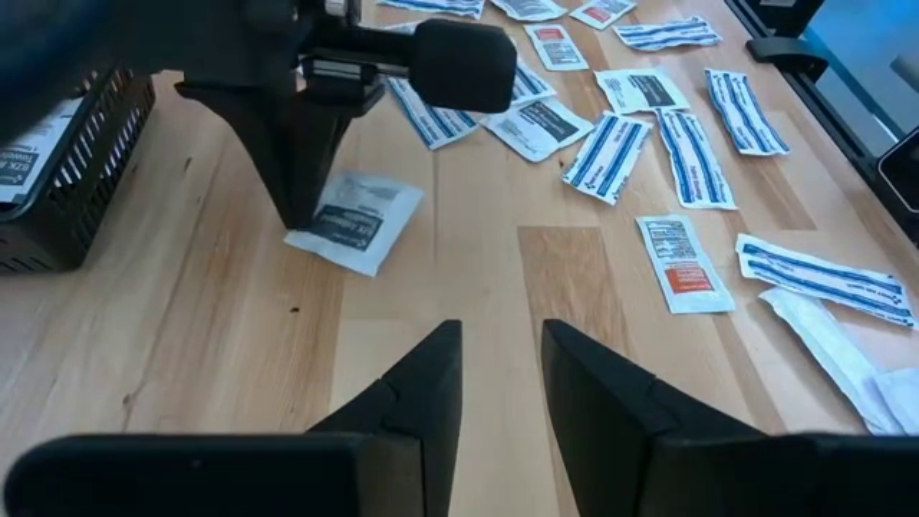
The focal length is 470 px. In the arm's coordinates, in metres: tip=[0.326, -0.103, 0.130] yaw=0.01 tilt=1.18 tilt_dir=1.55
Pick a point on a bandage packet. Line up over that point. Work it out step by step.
Bandage packet: at (757, 141)
Going straight down, the gripper lands at: (468, 498)
Offset right in the picture ~ 0.190 m
Offset up in the picture ~ 0.215 m
Picture right, in the arm's axes = (cos(yaw), sin(yaw)) = (cos(0.01), sin(0.01)) = (1.000, 0.010)
Picture up, in the arm's axes = (-sin(yaw), cos(yaw)) = (-0.010, 1.000)
Move = offset right * picture right + offset up * picture up = 0.190 * (1.000, 0.010) + 0.215 * (-0.010, 1.000) = (0.188, 0.217) m
Target = tip + move = (0.326, -0.103) + (0.188, 0.217) = (0.514, 0.114) m
Distance to move = sqrt(0.188**2 + 0.217**2) = 0.287 m
Lined up to begin with (within 0.02 m)? 0.287 >= 0.02, so no
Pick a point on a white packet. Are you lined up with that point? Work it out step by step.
White packet: at (697, 293)
Going straight down, the gripper lands at: (468, 498)
Offset right in the picture ~ 0.113 m
Offset up in the picture ~ 0.094 m
Picture right, in the arm's axes = (cos(yaw), sin(yaw)) = (cos(0.01), sin(0.01)) = (1.000, 0.010)
Picture up, in the arm's axes = (-sin(yaw), cos(yaw)) = (-0.010, 1.000)
Move = offset right * picture right + offset up * picture up = 0.113 * (1.000, 0.010) + 0.094 * (-0.010, 1.000) = (0.112, 0.095) m
Target = tip + move = (0.326, -0.103) + (0.112, 0.095) = (0.438, -0.008) m
Distance to move = sqrt(0.112**2 + 0.095**2) = 0.147 m
Lined up (within 0.02 m)? 0.147 >= 0.02, so no
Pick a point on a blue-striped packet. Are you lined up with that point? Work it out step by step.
Blue-striped packet: at (866, 289)
Going straight down, the gripper lands at: (468, 498)
Offset right in the picture ~ 0.208 m
Offset up in the picture ~ 0.102 m
Picture right, in the arm's axes = (cos(yaw), sin(yaw)) = (cos(0.01), sin(0.01)) = (1.000, 0.010)
Picture up, in the arm's axes = (-sin(yaw), cos(yaw)) = (-0.010, 1.000)
Move = offset right * picture right + offset up * picture up = 0.208 * (1.000, 0.010) + 0.102 * (-0.010, 1.000) = (0.207, 0.104) m
Target = tip + move = (0.326, -0.103) + (0.207, 0.104) = (0.533, 0.001) m
Distance to move = sqrt(0.207**2 + 0.104**2) = 0.232 m
Lined up (within 0.02 m)? 0.232 >= 0.02, so no
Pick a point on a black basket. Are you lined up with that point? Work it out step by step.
Black basket: at (49, 224)
Going straight down, the gripper lands at: (468, 498)
Offset right in the picture ~ -0.174 m
Offset up in the picture ~ 0.077 m
Picture right, in the arm's axes = (cos(yaw), sin(yaw)) = (cos(0.01), sin(0.01)) = (1.000, 0.010)
Picture up, in the arm's axes = (-sin(yaw), cos(yaw)) = (-0.010, 1.000)
Move = offset right * picture right + offset up * picture up = -0.174 * (1.000, 0.010) + 0.077 * (-0.010, 1.000) = (-0.175, 0.075) m
Target = tip + move = (0.326, -0.103) + (-0.175, 0.075) = (0.151, -0.028) m
Distance to move = sqrt((-0.175)**2 + 0.075**2) = 0.190 m
Lined up (within 0.02 m)? 0.190 >= 0.02, so no
